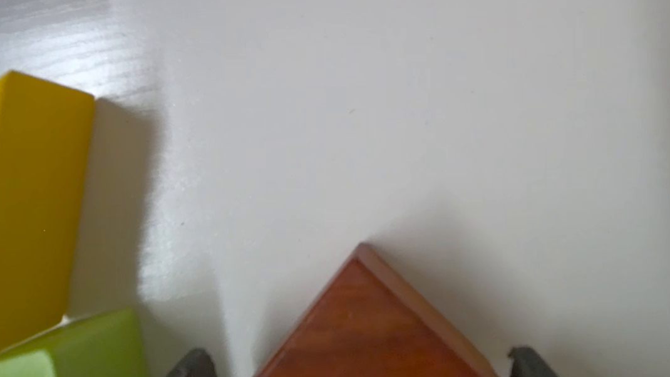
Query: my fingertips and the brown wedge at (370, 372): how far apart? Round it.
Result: 1 cm
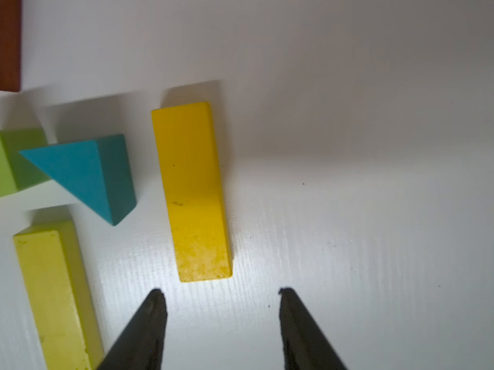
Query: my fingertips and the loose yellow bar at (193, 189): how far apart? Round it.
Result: 6 cm
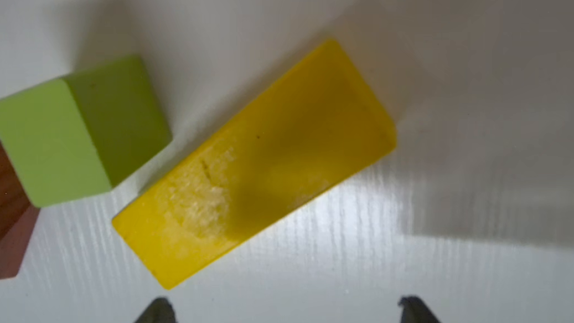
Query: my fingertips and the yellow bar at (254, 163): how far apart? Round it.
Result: 4 cm
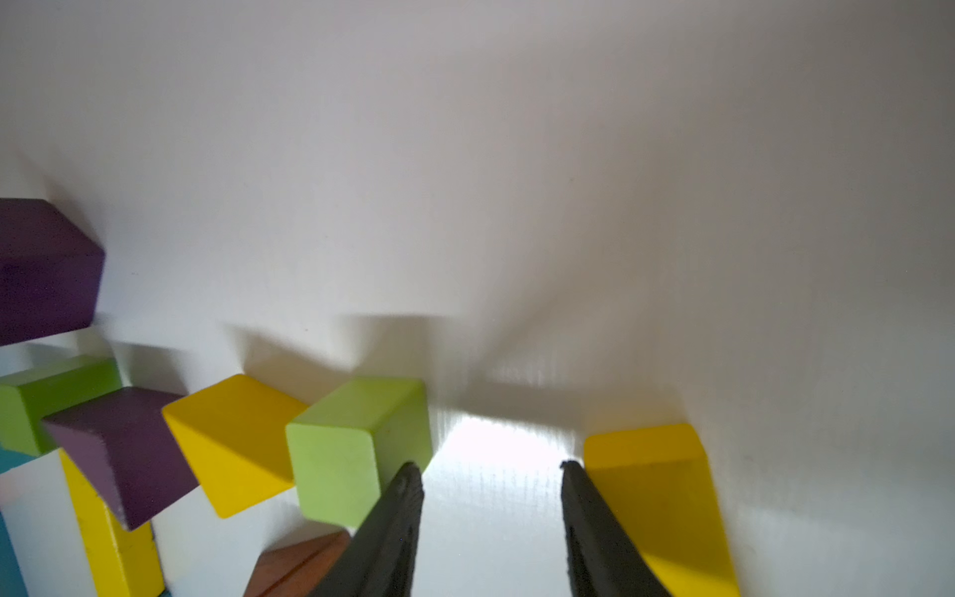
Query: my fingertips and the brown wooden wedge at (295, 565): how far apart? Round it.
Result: 11 cm
